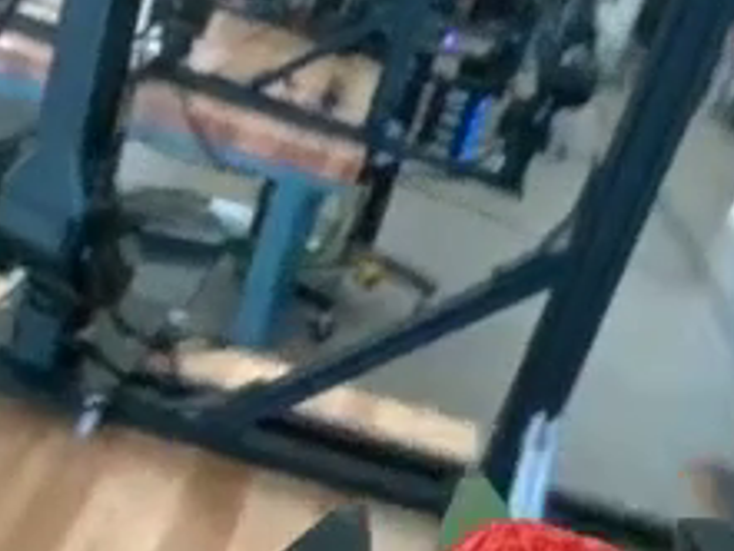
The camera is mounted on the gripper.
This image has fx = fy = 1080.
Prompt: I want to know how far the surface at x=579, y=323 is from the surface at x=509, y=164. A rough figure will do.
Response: 1.2m.

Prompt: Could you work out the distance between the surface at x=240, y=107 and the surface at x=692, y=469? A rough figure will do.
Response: 1.9m.

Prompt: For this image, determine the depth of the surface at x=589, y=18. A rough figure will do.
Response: 1.6m.

